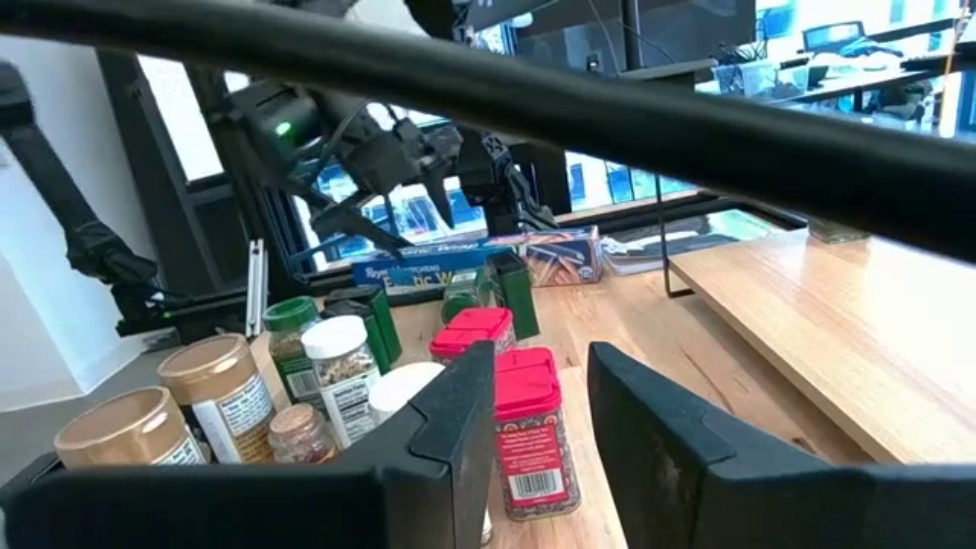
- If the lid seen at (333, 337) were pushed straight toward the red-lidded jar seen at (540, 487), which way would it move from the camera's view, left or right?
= right
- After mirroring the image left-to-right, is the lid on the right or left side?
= right
